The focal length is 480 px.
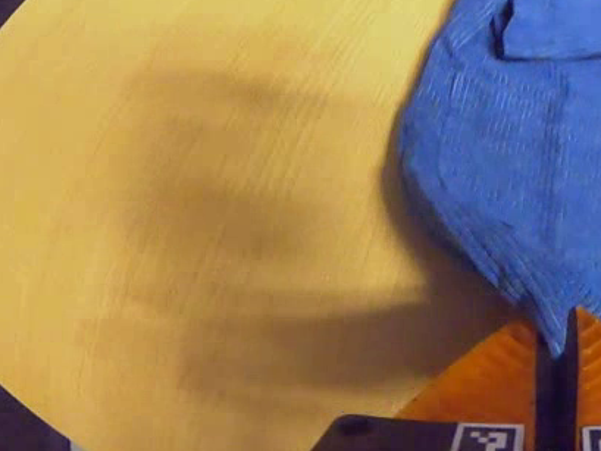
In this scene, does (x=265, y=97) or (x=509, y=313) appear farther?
(x=265, y=97)

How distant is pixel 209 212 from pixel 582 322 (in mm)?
172

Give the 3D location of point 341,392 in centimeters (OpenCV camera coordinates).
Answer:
(1.0, 7.9, 19.1)

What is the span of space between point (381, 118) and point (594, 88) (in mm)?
118

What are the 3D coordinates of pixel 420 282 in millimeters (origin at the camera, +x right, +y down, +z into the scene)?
(51, 28, 198)

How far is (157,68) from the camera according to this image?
0.27m

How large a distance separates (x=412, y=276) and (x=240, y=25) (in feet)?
0.64

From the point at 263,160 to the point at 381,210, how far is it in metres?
0.07

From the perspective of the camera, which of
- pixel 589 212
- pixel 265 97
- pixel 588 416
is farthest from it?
pixel 265 97

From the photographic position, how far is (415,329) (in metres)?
0.19

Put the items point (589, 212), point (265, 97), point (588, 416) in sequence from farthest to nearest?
1. point (265, 97)
2. point (589, 212)
3. point (588, 416)

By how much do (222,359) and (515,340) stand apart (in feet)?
0.43

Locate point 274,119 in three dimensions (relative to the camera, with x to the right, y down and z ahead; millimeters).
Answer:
(-16, -59, 240)

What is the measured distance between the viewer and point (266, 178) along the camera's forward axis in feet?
0.75

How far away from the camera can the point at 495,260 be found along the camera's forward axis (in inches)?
6.60

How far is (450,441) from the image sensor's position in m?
0.08

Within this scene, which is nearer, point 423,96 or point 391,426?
point 391,426

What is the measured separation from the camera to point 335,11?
0.26 meters

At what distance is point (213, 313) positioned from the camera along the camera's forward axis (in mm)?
213

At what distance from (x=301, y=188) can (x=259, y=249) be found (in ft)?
0.12

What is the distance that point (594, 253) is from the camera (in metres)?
0.18

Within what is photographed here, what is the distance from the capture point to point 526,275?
159mm
